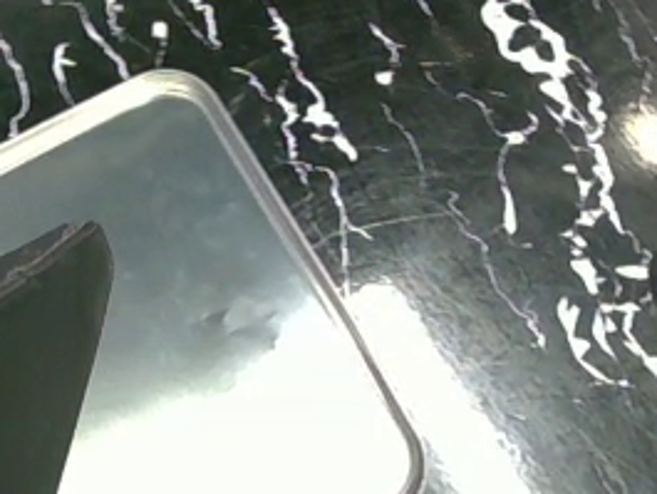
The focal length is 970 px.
Point [482, 132] has a depth from the camera of 38.1 centimetres.
The estimated depth of point [482, 98] from the camera is 38.4 centimetres.
Point [229, 135] has a depth from the camera of 36.6 centimetres.
From the lens, point [655, 130] is about 38.9 centimetres away.
